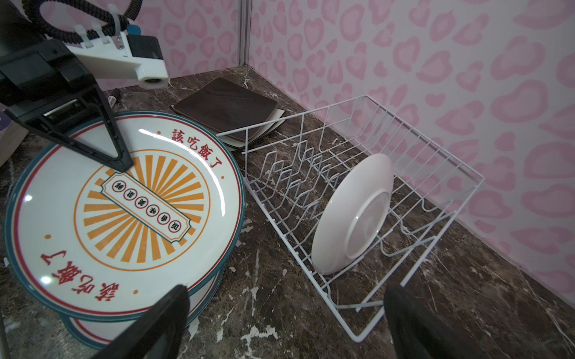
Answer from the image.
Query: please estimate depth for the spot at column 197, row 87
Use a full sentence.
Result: Looking through the camera, the spot at column 197, row 87 is about 627 millimetres away.
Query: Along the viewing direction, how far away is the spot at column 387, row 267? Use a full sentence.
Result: Measured from the camera, the spot at column 387, row 267 is 383 millimetres away.
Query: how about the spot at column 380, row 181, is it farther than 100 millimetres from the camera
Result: Yes.
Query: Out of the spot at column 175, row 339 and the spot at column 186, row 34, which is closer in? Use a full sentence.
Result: When the spot at column 175, row 339 and the spot at column 186, row 34 are compared by distance to the camera, the closer is the spot at column 175, row 339.
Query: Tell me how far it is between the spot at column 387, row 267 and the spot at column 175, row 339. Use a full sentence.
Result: The spot at column 387, row 267 and the spot at column 175, row 339 are 395 millimetres apart.
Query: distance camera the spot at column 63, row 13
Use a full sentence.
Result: The image puts the spot at column 63, row 13 at a depth of 453 millimetres.
